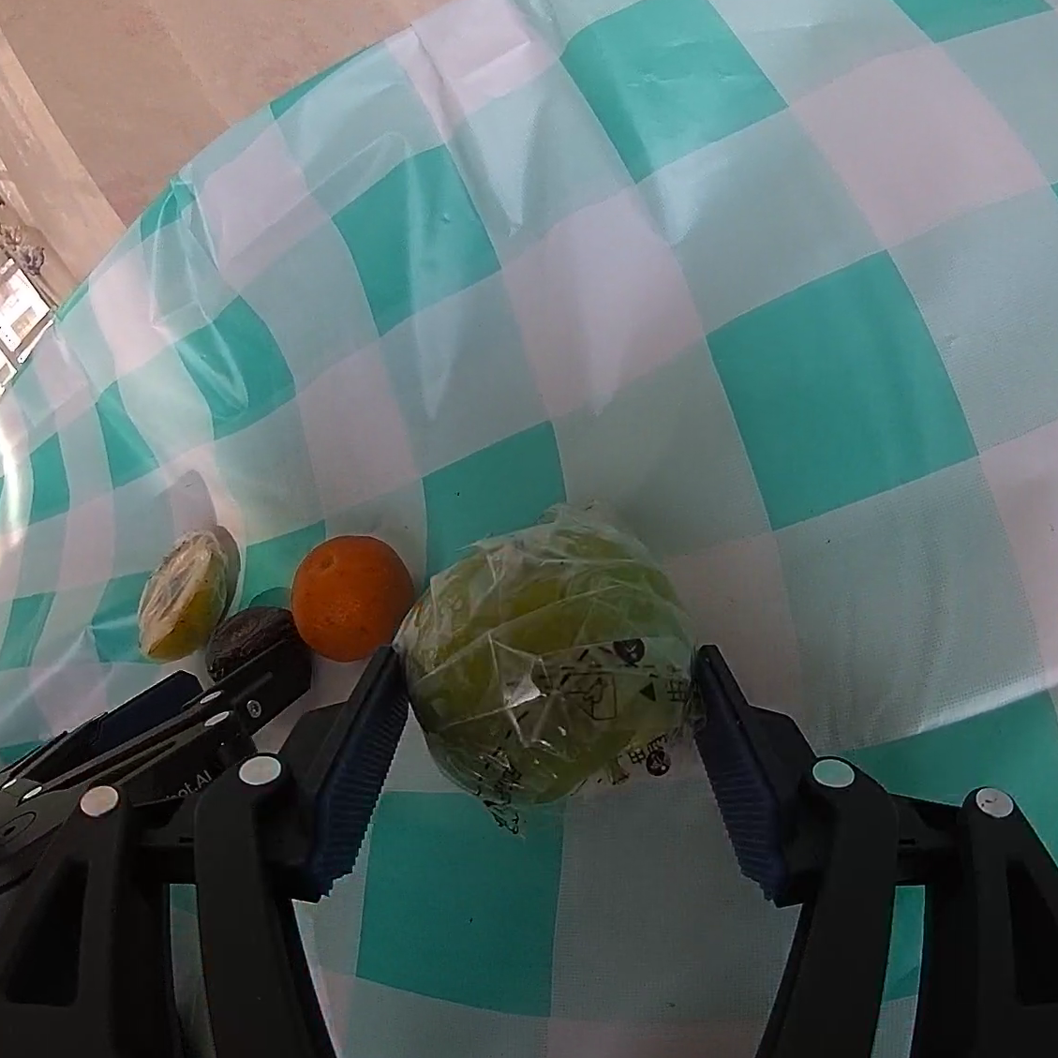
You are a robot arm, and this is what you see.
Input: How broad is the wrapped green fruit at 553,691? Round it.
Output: 5 cm
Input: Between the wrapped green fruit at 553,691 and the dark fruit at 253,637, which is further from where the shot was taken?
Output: The dark fruit
